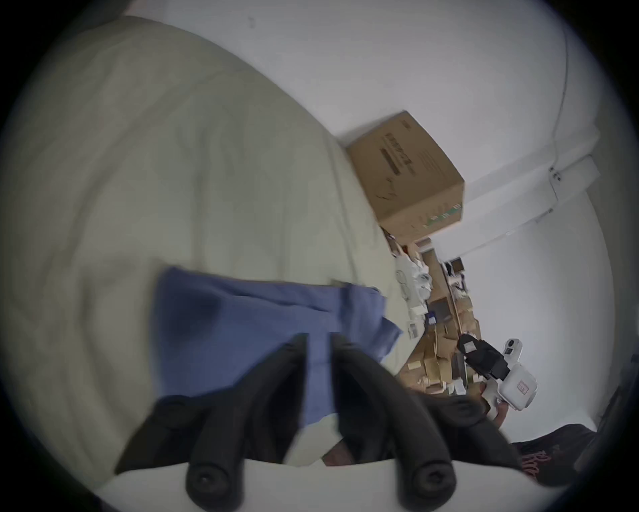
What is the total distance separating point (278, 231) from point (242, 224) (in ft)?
0.205

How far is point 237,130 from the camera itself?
0.941 feet

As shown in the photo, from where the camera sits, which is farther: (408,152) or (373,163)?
(373,163)

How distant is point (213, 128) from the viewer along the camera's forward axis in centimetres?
23.8

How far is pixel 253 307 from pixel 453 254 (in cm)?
342.6

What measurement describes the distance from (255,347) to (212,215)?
15.3 cm

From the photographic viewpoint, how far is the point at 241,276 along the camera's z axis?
0.197 m

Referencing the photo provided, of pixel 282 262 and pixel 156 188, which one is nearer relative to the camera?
pixel 156 188

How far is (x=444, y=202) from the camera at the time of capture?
0.821 metres

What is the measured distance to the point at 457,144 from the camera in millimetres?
1149

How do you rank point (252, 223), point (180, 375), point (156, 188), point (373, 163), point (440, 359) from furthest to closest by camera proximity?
point (440, 359)
point (373, 163)
point (252, 223)
point (156, 188)
point (180, 375)

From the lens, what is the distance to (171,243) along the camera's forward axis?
14.4cm

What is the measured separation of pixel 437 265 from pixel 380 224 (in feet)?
3.908

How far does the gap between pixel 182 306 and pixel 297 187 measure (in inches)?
12.52

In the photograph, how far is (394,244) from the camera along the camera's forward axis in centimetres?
104.0

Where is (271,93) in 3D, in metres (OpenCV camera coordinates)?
(-0.177, -0.600, 0.521)

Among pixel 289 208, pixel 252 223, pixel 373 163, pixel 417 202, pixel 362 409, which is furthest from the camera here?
pixel 373 163

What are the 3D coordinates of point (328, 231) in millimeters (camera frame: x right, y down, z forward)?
(19, -52, 408)

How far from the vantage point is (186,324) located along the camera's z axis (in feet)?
0.419

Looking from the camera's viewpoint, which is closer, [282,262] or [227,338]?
[227,338]

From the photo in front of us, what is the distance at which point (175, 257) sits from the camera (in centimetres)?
14.3

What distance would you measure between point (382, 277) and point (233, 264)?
20.39 inches

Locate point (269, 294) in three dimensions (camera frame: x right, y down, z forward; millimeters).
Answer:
(-58, 45, 214)
